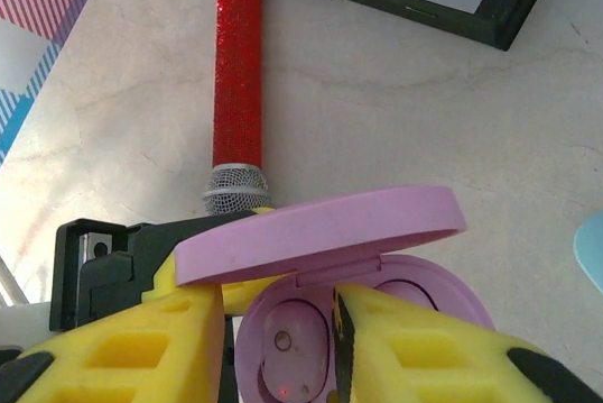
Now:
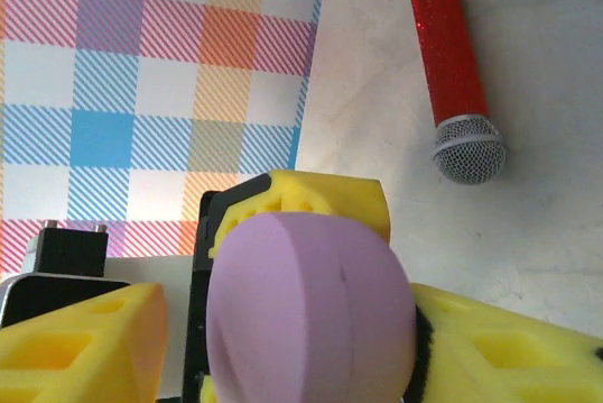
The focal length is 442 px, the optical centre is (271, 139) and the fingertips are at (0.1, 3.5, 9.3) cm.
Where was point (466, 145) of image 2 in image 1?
[242, 195]
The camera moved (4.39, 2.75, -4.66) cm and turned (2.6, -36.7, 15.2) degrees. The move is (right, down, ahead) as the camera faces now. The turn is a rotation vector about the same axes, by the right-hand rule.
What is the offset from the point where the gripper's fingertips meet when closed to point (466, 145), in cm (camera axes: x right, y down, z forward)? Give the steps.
Match in image 1: (242, 195)
Lens distortion: small
Without the rotation = (242, 195) rotated by (-2.6, 36.7, -15.2) degrees = (579, 192)
Parallax in x = 579 - 466 = 113 px
Pixels from centre = 579 - 271 = 308 px
Depth = (focal length × move right - pixels from centre × move ahead) / parallax = (442 × 4.39 - 308 × (-4.66)) / 113 = (1940.38 - (-1435.28)) / 113 = 3375.66 / 113 = 29.9 cm
Right of the camera = (x - centre x) × depth / focal length = (466 - 271) × 29.9 / 442 = 13.2 cm
Down from the camera = (y - centre y) × depth / focal length = (145 - 139) × 29.9 / 442 = 0.4 cm
From the fingertips = (right, down, depth) - fingertips = (13.2, 0.4, 29.9) - (0.1, 3.5, 9.3) = (13.1, -3.1, 20.6) cm
Would closing now pinch that exact spot? no
